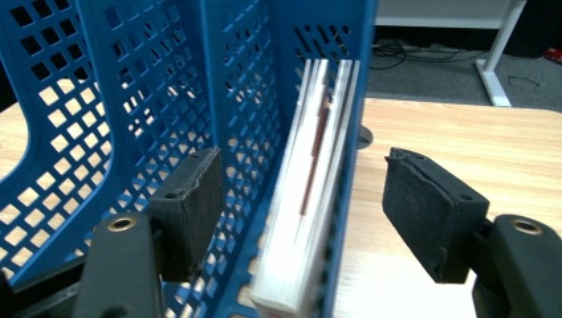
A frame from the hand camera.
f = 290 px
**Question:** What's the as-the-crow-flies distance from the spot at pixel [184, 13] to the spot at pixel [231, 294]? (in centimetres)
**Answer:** about 24.2 cm

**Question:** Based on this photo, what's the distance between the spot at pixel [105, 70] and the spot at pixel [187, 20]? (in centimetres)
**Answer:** about 10.4 cm

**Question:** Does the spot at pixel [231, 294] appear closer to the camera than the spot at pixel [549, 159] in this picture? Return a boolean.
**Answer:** true

